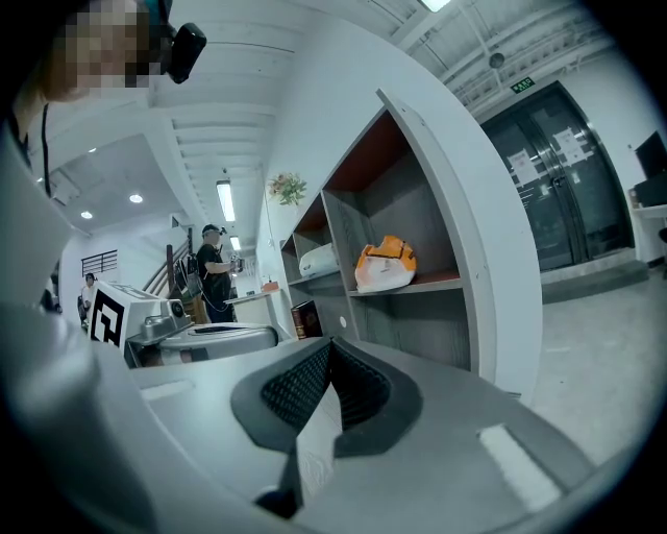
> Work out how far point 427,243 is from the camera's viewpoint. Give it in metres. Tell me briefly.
Roughly 0.305 meters from the viewpoint.
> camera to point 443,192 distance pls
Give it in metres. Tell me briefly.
Around 0.155 meters.
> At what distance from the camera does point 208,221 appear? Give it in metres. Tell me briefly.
Its depth is about 2.905 meters.
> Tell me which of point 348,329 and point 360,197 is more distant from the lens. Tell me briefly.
It would be point 348,329.
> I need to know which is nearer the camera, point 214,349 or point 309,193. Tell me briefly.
I'd say point 214,349.
